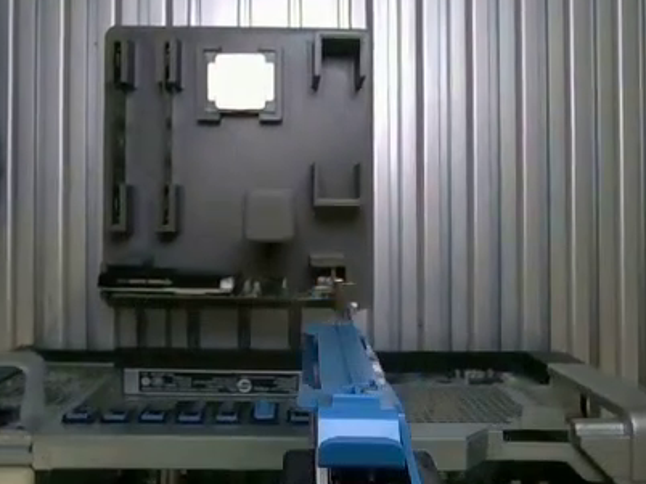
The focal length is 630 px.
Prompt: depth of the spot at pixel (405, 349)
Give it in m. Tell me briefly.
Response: Seen from the camera, the spot at pixel (405, 349) lies at a depth of 0.496 meters.

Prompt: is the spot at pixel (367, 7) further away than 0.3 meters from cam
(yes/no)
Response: yes

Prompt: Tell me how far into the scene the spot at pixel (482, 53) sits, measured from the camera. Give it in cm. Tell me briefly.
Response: The camera is separated from the spot at pixel (482, 53) by 49.8 centimeters.

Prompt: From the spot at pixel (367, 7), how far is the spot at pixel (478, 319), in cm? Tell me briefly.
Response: From the spot at pixel (367, 7) to the spot at pixel (478, 319) it is 26.0 centimeters.

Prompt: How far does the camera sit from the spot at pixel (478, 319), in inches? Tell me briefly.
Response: The spot at pixel (478, 319) lies at roughly 19.6 inches from the camera.

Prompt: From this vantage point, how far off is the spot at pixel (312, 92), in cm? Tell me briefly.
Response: The camera sees the spot at pixel (312, 92) at a depth of 48.3 centimeters.

